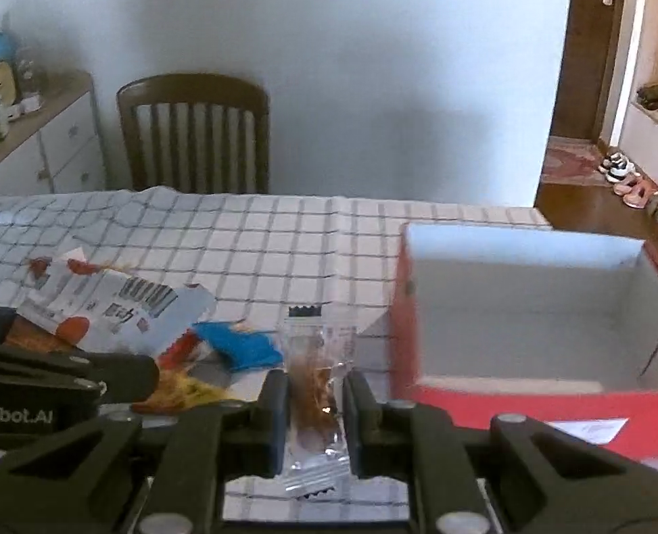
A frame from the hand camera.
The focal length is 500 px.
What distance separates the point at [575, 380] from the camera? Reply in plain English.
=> Roughly 45.9cm from the viewpoint.
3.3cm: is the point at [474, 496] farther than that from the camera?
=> yes
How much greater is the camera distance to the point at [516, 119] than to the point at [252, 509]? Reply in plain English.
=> 94.2cm.
